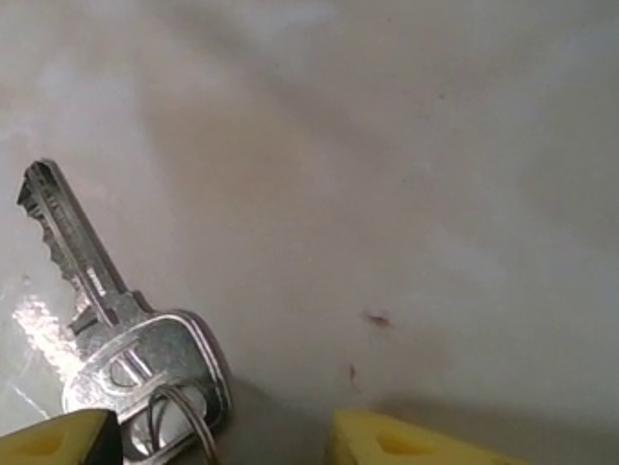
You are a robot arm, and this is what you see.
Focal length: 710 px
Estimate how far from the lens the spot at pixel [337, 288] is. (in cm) Approximately 10.1 cm.
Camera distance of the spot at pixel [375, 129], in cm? Approximately 10.3 cm.
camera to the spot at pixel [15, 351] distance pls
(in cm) Approximately 11.0 cm.
